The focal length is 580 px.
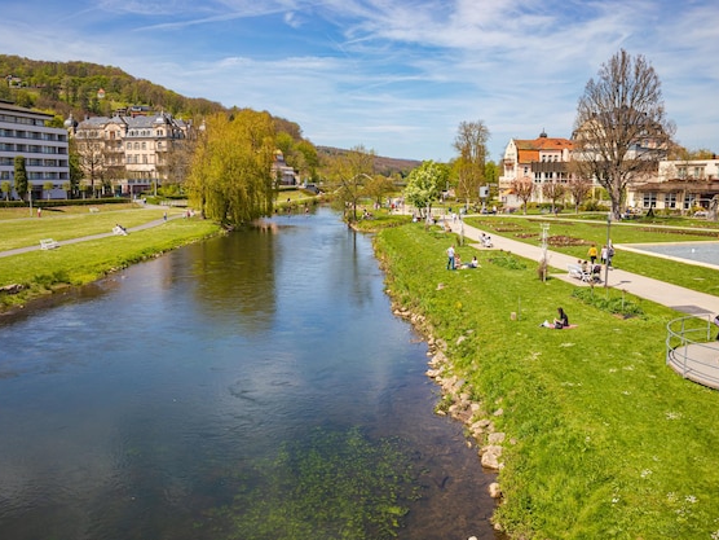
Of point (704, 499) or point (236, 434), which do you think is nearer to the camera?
point (704, 499)

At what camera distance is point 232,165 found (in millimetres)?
68986

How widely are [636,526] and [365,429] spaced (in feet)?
27.0

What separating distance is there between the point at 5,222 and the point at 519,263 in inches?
2398

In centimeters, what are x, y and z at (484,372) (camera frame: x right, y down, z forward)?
(425, 348, 1972)

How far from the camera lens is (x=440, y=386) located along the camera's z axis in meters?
21.0

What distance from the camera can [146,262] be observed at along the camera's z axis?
4750 cm

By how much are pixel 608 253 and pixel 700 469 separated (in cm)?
1630

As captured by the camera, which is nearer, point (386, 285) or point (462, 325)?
point (462, 325)

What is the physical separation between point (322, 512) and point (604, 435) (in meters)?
6.80

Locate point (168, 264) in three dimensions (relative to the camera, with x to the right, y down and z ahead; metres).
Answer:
(-15.38, -0.42, 46.23)

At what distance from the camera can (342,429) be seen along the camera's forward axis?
17274 mm

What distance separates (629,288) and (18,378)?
86.0 ft

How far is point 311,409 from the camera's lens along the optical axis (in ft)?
61.0

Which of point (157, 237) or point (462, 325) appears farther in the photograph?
point (157, 237)

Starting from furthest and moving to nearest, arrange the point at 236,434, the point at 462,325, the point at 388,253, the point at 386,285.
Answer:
the point at 388,253 > the point at 386,285 > the point at 462,325 > the point at 236,434

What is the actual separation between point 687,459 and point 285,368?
46.2 feet

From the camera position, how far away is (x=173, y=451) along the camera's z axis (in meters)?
15.9

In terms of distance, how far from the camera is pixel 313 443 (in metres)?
16.3

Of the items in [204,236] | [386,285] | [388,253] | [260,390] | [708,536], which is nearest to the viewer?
[708,536]

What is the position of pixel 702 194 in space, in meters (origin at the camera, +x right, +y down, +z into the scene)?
(42.93, -9.38, 72.91)

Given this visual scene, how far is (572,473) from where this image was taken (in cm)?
1289

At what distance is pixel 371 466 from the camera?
49.5 ft
